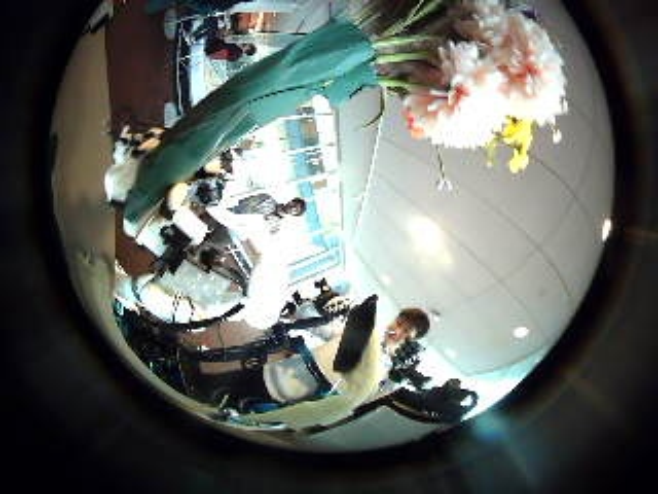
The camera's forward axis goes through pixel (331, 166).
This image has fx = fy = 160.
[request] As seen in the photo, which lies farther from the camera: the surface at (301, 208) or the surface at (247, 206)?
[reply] surface at (301, 208)
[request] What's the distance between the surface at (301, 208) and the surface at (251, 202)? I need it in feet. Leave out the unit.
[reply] 1.6
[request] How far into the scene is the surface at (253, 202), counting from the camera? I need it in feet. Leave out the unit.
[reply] 4.5
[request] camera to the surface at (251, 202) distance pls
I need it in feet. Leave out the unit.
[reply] 4.4
